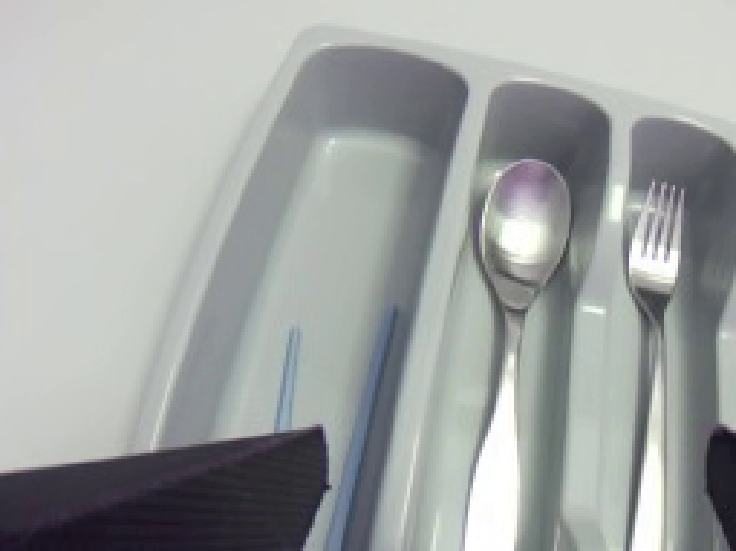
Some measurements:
So how far is the spoon at x=518, y=223 from the fork at x=653, y=235 (millimeters)? Leave out the unit.
69

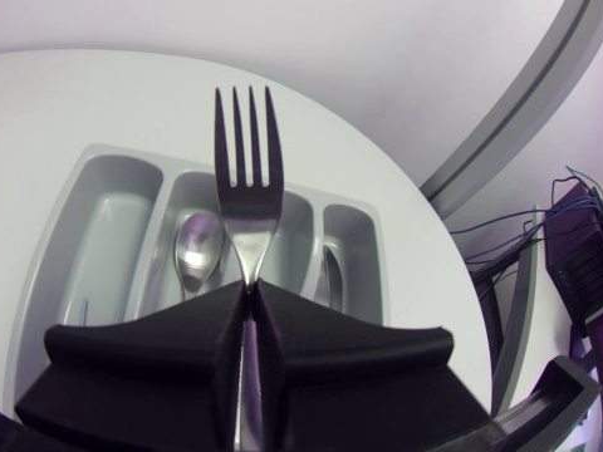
So how far is the spot at pixel x=437, y=173 from the organizer at x=103, y=226 (millimeters)? Leave out the unit.
478

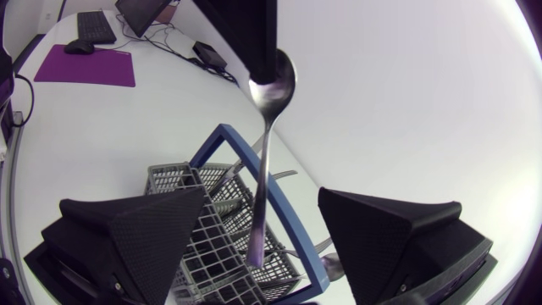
So how far is the spot at pixel x=332, y=52 from the basket at x=212, y=246 (millimeters)? Leave out the unit.
769

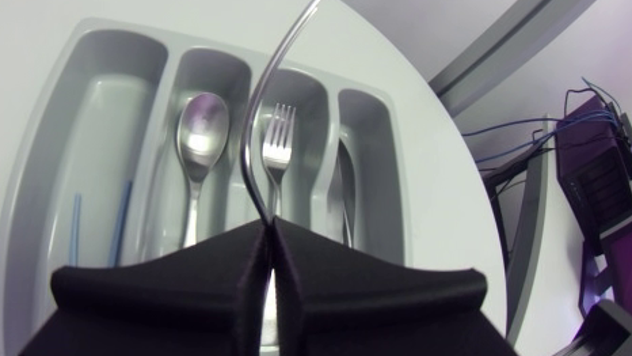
So how far is the spot at pixel x=407, y=299 from the steel tray spoon at x=201, y=129 (millimeters)? Leave out the unit.
216

